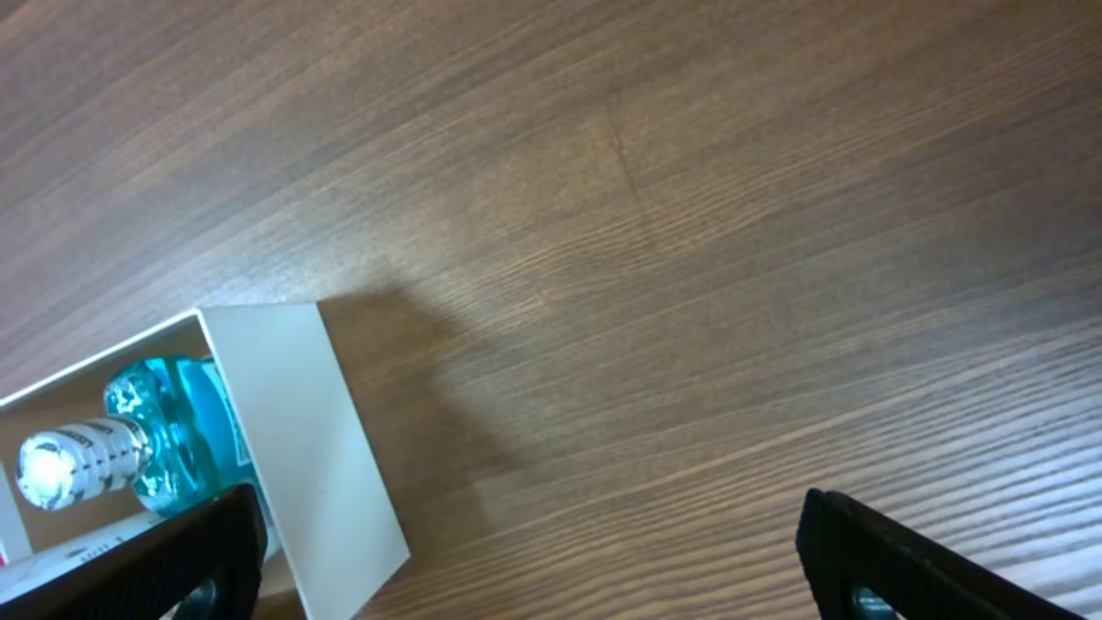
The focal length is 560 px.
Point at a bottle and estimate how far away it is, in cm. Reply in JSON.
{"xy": [162, 446], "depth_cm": 25.3}
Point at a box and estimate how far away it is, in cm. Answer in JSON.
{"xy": [266, 341], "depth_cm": 32.0}
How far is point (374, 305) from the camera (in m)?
0.374
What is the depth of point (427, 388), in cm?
36.9
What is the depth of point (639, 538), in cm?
34.3
